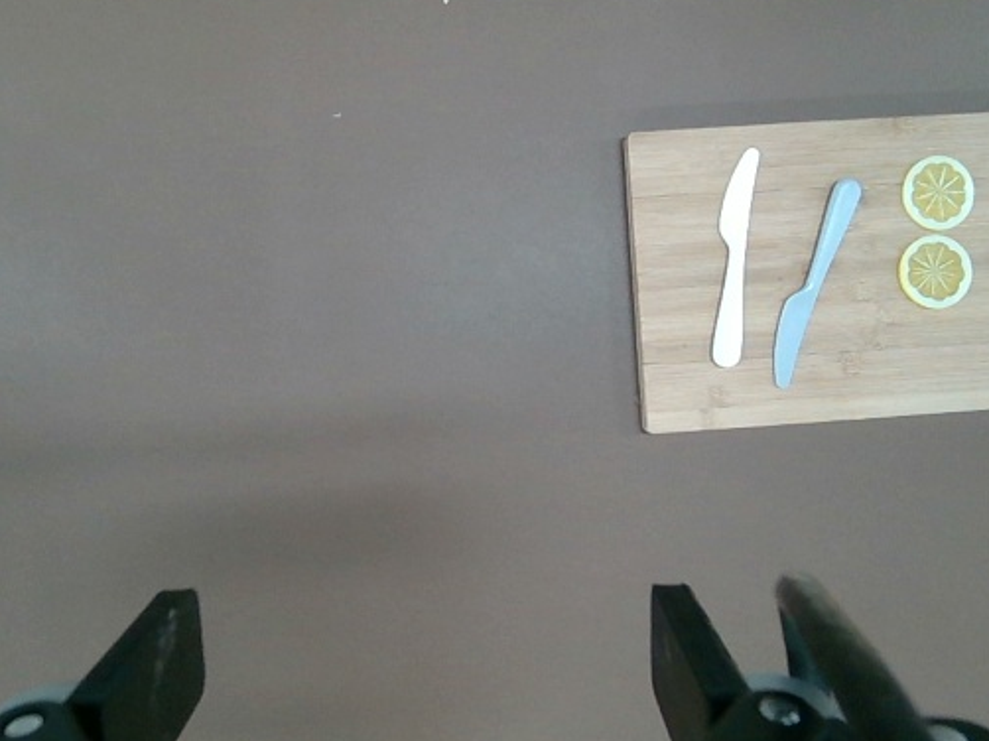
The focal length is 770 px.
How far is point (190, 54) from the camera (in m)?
0.61
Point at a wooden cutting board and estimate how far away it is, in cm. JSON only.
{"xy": [879, 355], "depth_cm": 60.2}
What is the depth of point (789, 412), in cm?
60.0
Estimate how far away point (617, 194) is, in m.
0.61
